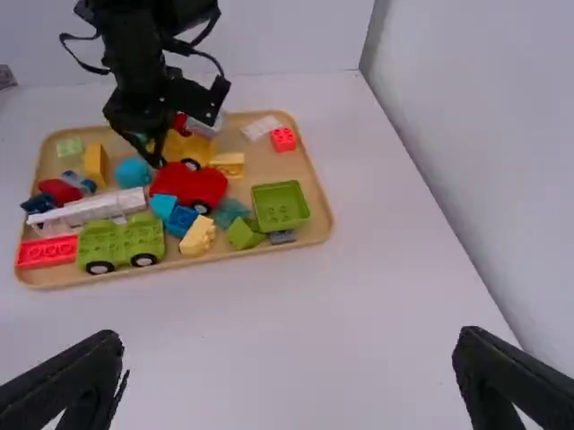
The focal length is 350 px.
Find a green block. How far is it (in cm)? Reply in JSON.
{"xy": [242, 236], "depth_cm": 42.5}
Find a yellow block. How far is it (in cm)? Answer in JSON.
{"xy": [198, 241], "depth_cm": 41.1}
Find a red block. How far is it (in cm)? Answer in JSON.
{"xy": [52, 251], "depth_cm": 40.6}
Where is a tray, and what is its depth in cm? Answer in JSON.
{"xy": [267, 166], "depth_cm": 52.8}
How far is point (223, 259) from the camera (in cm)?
43.1
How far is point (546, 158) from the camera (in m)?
0.368
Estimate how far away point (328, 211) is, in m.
0.478
